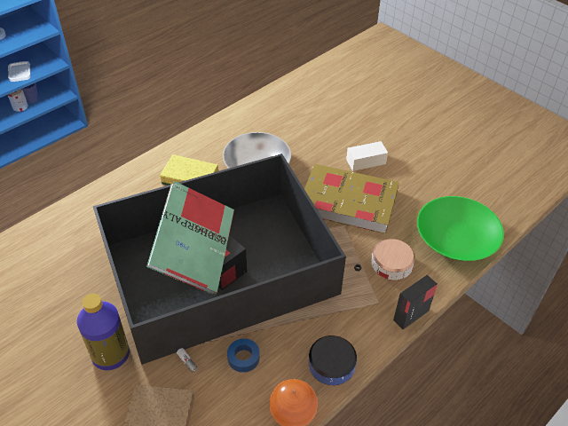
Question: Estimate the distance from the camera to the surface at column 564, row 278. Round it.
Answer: 8 feet.

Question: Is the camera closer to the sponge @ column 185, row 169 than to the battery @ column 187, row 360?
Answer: No.

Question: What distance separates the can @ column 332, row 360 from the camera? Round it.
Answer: 4 feet.

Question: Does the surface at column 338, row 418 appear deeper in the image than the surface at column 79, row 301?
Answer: Yes.

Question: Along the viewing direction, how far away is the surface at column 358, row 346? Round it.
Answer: 4 feet.

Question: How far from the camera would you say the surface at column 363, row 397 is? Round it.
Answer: 7 feet.

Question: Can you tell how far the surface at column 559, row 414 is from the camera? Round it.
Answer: 3 feet.

